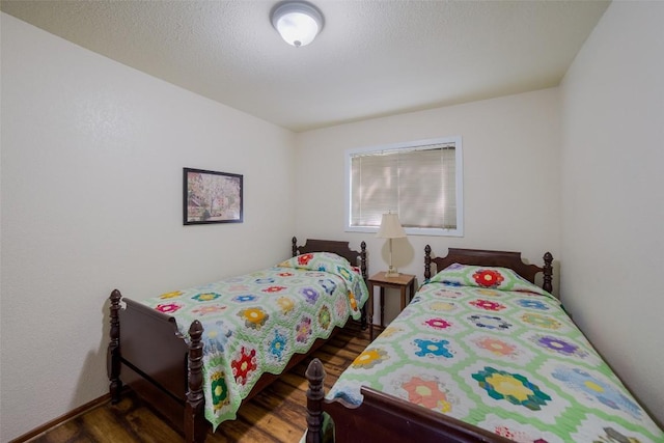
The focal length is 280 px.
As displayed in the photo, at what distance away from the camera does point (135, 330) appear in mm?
1808

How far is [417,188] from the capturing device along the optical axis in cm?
306

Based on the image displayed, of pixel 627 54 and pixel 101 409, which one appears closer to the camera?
pixel 627 54

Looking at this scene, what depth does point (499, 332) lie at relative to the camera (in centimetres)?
153

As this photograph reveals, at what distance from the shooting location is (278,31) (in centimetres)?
163

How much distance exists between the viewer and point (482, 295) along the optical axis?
2.17 metres

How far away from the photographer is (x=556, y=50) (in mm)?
1901

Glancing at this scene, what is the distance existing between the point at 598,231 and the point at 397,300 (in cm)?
192

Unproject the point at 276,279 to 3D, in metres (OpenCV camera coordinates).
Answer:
(-0.55, 0.58, 2.73)

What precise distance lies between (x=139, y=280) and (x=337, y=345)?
1883mm

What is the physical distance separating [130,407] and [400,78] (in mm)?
3203

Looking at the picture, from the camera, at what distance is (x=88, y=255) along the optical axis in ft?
6.30

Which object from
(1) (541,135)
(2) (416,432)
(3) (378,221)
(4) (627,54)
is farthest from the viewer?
(3) (378,221)

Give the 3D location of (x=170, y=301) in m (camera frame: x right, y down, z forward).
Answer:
(-1.21, 0.60, 2.06)

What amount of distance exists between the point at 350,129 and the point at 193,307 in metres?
2.61

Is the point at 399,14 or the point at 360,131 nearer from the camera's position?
the point at 399,14

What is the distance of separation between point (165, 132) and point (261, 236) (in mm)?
1473

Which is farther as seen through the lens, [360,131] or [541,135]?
[360,131]

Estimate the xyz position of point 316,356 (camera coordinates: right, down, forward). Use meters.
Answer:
(-0.14, 1.27, 2.60)

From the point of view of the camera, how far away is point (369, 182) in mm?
3352

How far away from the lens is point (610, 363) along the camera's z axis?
1471 mm

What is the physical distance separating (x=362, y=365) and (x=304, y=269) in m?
1.93

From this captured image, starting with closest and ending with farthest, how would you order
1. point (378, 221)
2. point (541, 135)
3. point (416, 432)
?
point (416, 432) → point (541, 135) → point (378, 221)
